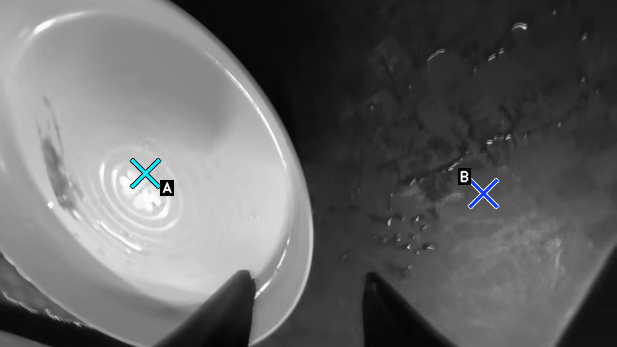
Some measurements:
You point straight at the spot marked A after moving eight centimetres to the left and one centimetre up.
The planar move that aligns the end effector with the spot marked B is seven centimetres to the right and one centimetre up.
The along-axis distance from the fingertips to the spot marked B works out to four centimetres.
